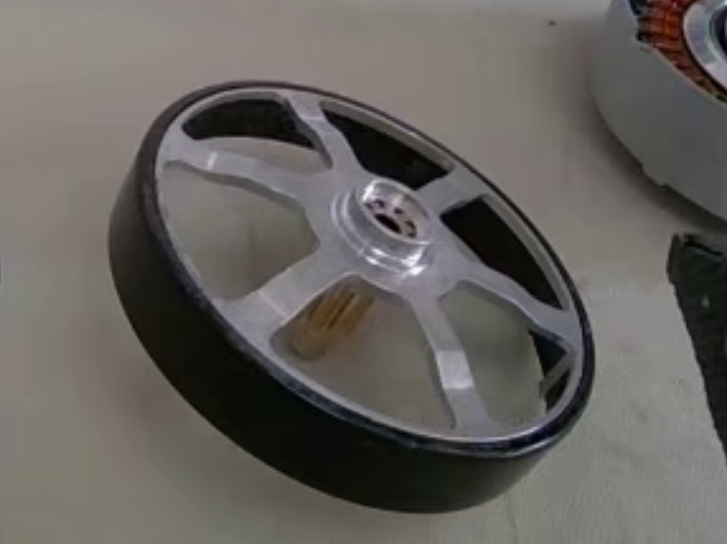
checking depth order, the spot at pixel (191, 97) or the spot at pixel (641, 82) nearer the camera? the spot at pixel (191, 97)
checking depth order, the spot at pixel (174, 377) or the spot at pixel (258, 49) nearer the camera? the spot at pixel (174, 377)
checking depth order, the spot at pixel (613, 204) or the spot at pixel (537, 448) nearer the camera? the spot at pixel (537, 448)
